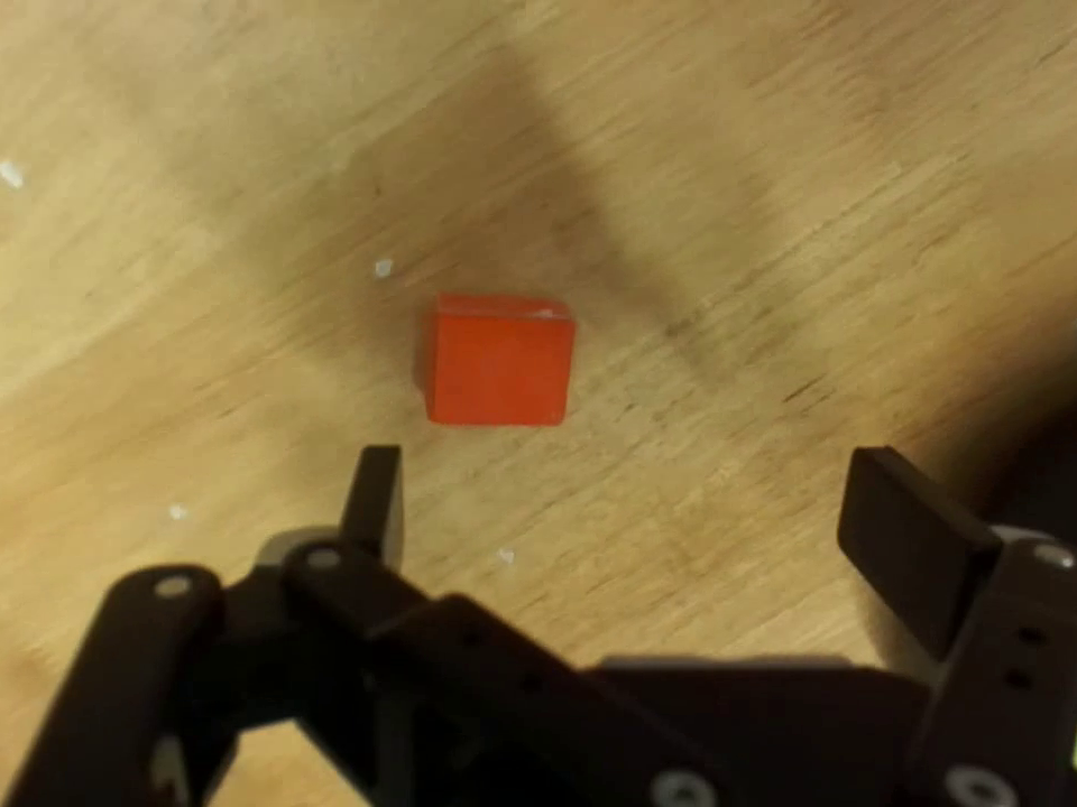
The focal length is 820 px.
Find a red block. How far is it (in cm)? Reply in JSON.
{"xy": [499, 369], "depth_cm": 19.0}
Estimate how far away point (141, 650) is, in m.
0.093
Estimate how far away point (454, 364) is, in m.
0.188
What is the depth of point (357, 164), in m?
0.185
